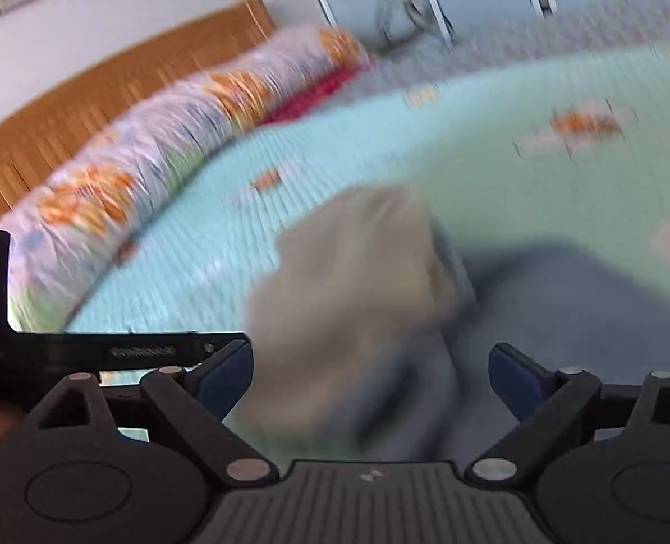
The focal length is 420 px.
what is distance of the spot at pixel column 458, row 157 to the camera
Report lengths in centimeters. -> 57.7 cm
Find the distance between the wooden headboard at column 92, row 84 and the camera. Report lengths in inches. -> 45.2 in
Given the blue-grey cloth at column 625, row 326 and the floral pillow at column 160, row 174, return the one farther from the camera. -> The floral pillow
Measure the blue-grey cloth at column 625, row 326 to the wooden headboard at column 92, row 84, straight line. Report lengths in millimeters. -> 1529 mm
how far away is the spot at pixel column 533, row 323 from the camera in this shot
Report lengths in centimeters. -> 28.4 cm
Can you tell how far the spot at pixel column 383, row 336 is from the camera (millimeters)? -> 231 mm
